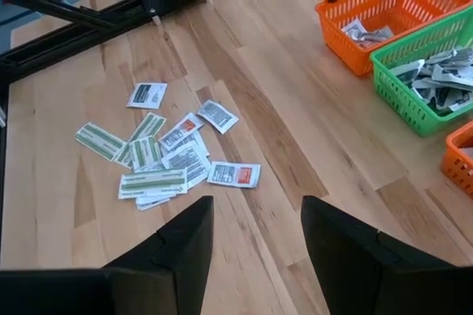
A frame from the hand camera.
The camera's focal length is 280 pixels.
1. Could you work out how far sideways the hand has to go to line up with the green strip at [82, 139] (cm)? Use signs: + is right.
-24.1
2. Robot, how far forward along the gripper's pointing direction is the white packet at [228, 174] from your fingertips (cm)?
22.5
3. How far do the arm's fingertips sit from the green-and-white strip packet at [103, 143] (cm)?
36.9
4. How much further along its pointing direction must the tool tip go to reach the level of the green strip at [82, 139] (cm)?
31.3
